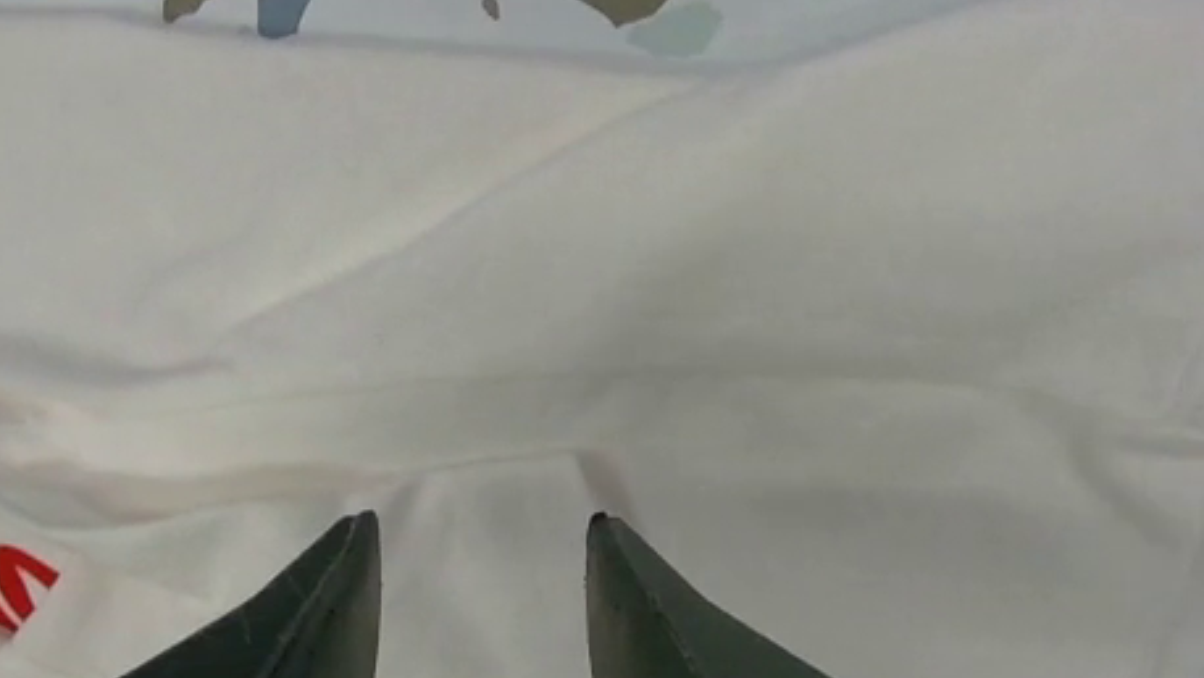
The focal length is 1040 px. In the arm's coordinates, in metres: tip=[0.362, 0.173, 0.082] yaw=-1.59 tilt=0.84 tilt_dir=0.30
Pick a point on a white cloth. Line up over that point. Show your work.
White cloth: at (916, 321)
Where the gripper would land: (589, 477)
Offset right in the image ≈ 0.060 m
Offset up in the image ≈ 0.031 m
Image right, in the arm's axes = (cos(yaw), sin(yaw)) = (cos(-1.59), sin(-1.59)) = (-0.019, -1.000)
Image up, in the arm's axes = (-sin(yaw), cos(yaw)) = (1.000, -0.019)
Move = offset right × image right + offset up × image up = 0.060 × (-0.019, -1.000) + 0.031 × (1.000, -0.019) = (0.030, -0.061) m
Goal = tip + move = (0.362, 0.173) + (0.030, -0.061) = (0.392, 0.112) m
Distance to move = √(0.030² + (-0.061)²) = 0.068 m
Lined up already (within 0.02 m)? 0.068 ≥ 0.02, so no
